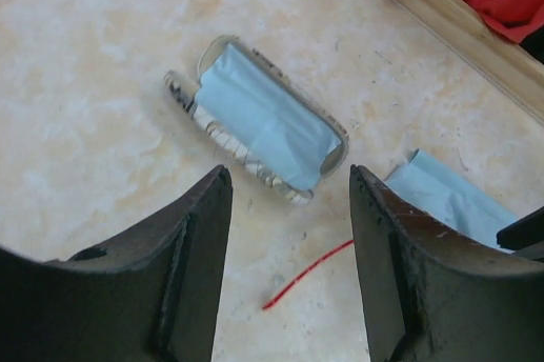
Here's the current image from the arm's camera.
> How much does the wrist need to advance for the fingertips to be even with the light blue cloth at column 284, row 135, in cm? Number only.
15
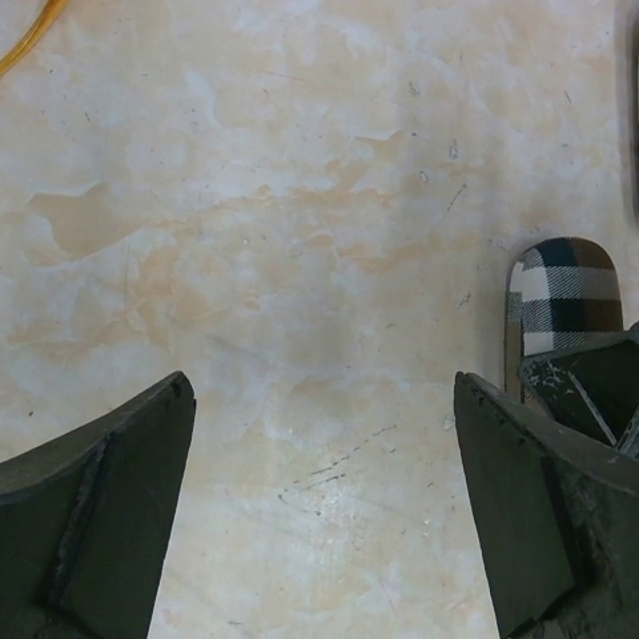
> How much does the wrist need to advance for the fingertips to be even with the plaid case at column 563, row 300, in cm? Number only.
9
